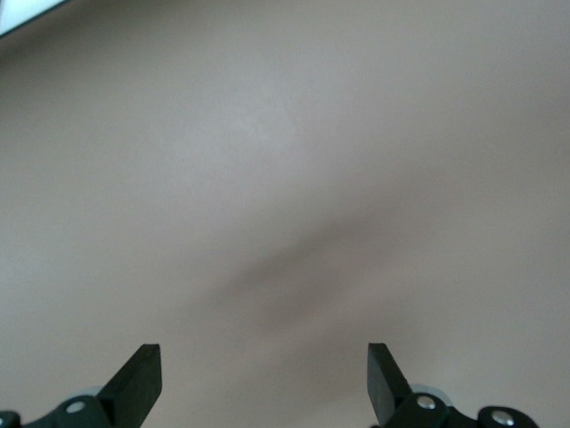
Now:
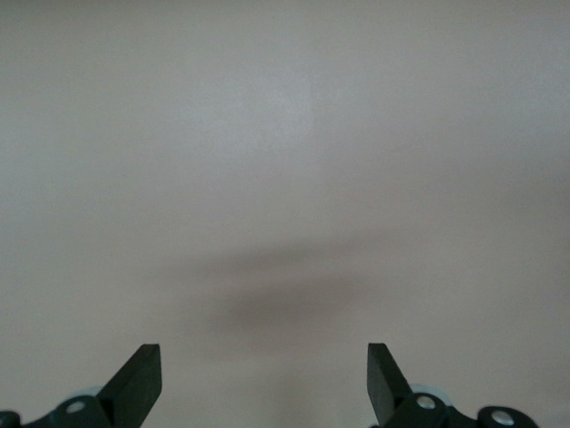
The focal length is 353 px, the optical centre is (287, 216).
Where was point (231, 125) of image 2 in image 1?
[222, 183]
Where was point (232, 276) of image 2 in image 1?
[280, 332]
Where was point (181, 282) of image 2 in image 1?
[231, 356]
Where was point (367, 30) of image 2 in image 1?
[327, 29]
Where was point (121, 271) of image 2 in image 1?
[168, 367]
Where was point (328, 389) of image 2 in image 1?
hidden
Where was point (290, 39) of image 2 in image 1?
[249, 70]
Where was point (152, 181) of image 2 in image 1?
[164, 269]
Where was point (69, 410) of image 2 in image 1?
on the gripper
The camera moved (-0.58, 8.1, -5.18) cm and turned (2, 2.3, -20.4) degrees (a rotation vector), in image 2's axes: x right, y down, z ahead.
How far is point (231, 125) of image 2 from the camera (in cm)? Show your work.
Same point in image 1: (222, 183)
Lens distortion: small
With the camera's turn undone = (222, 183) rotated by (-2, -2.3, 20.4) degrees = (221, 172)
Shift in y = 172 − 125 = 47 px
Pixels from centre = 172 − 216 = -44 px
Depth = (focal length × move down − pixels from centre × move ahead) ÷ shift = (353 × 8.1 − (-44) × (-5.18)) ÷ 47 = (2859.3 − 227.92) ÷ 47 = 2631.38 ÷ 47 = 56.0 cm
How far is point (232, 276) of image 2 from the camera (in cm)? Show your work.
Same point in image 1: (280, 332)
Lens distortion: small
With the camera's turn undone = (280, 332) rotated by (-2, -2.3, 20.4) degrees = (223, 334)
Shift in y = 334 − 276 = 58 px
Pixels from centre = 334 − 216 = 118 px
Depth = (focal length × move down − pixels from centre × move ahead) ÷ shift = (353 × 8.1 − 118 × (-5.18)) ÷ 58 = (2859.3 − (-611.24)) ÷ 58 = 3470.54 ÷ 58 = 59.8 cm
